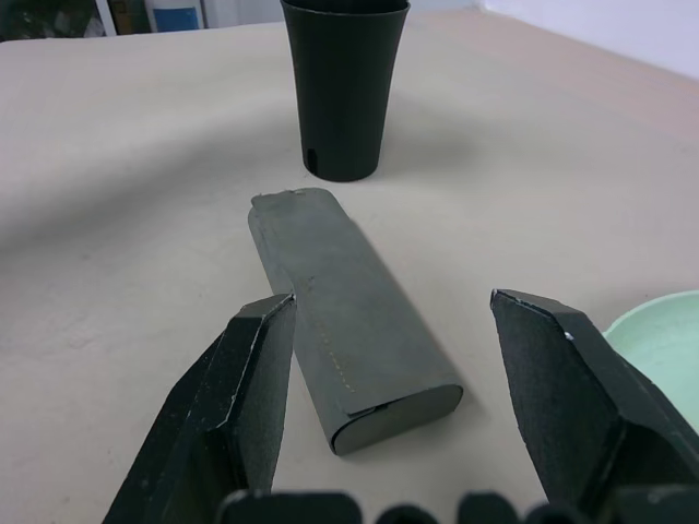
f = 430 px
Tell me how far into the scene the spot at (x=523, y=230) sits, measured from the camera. Somewhere near 0.273 m.
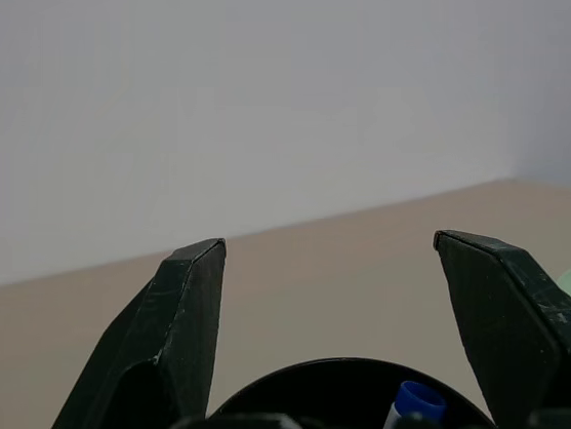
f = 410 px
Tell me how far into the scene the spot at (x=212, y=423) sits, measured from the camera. Somewhere near 0.049 m.
